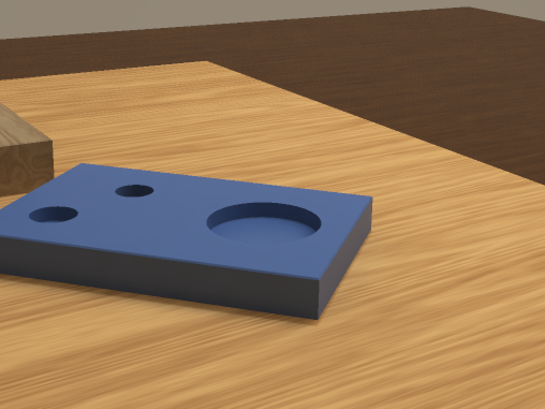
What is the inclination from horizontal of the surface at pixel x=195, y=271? 90 deg
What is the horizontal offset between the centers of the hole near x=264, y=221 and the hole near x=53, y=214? 7 centimeters
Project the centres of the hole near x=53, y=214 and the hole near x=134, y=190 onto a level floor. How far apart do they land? 3 centimeters
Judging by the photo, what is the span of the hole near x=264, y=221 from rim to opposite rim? 4 centimeters
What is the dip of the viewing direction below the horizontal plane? 20 deg
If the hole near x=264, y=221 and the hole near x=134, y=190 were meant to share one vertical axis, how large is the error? 5 centimeters
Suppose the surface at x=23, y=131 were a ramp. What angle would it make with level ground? 0 deg
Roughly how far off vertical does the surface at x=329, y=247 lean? 89 deg
